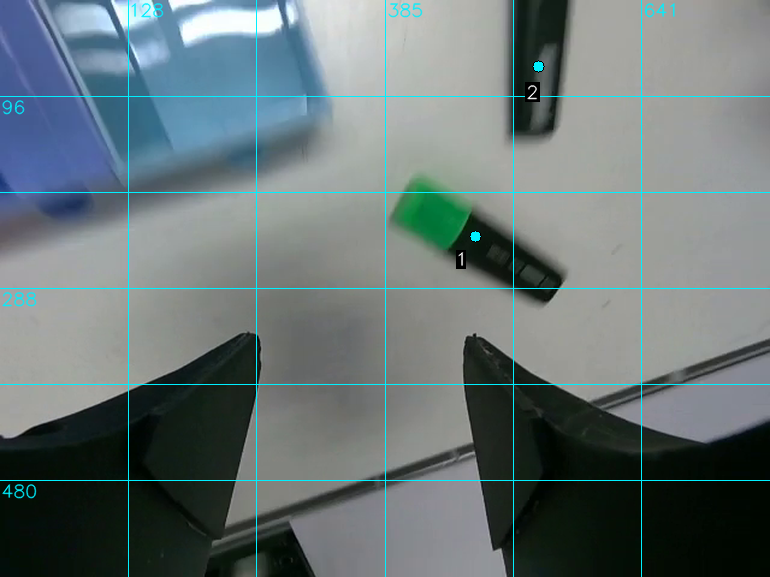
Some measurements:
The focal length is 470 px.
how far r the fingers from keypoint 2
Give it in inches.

around 6.5 inches

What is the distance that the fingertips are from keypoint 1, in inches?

around 4.7 inches

